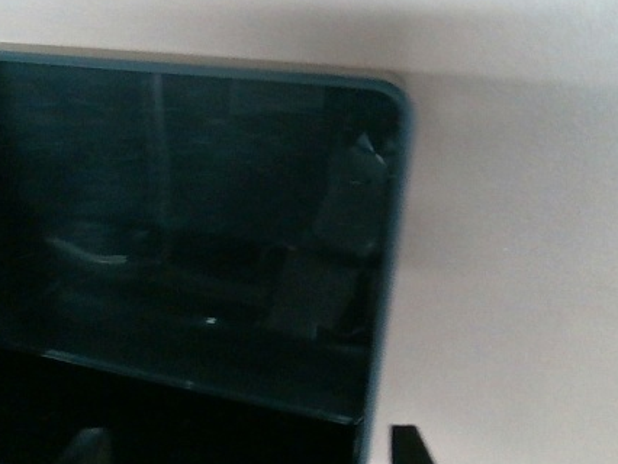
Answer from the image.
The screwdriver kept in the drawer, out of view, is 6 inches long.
So how far away from us is the box located at (109,251) in this picture (inches)? A rough figure will do.
=> 14 inches
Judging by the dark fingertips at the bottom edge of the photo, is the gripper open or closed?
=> The gripper is open.
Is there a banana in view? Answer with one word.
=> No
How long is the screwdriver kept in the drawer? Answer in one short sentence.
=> The screwdriver is 6 inches long.
What is the direct line distance between the spot at pixel (283,260) and the box located at (109,251) (inches)? A rough figure will do.
=> 5 inches
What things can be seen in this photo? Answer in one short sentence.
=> A dark, rounded-corner container, a pale surface and two dark gripper fingertips are in view.
What's the extra depth of the spot at pixel (148,344) beyond the spot at pixel (283,260) (inches)? A rough figure will do.
=> 2 inches
